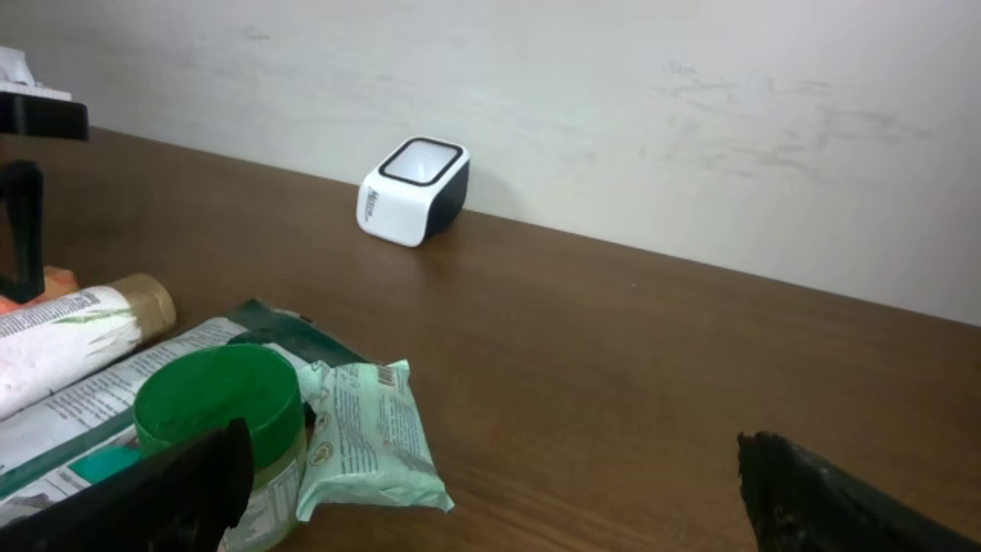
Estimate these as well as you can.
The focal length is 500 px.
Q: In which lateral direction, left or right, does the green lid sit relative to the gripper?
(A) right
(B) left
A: (B)
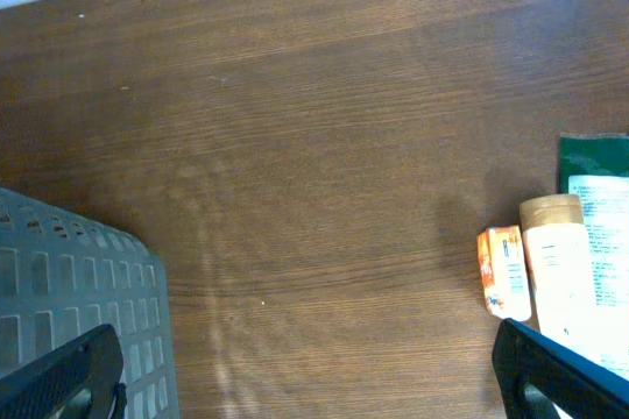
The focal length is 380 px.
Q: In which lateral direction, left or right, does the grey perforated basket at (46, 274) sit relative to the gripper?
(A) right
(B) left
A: (B)
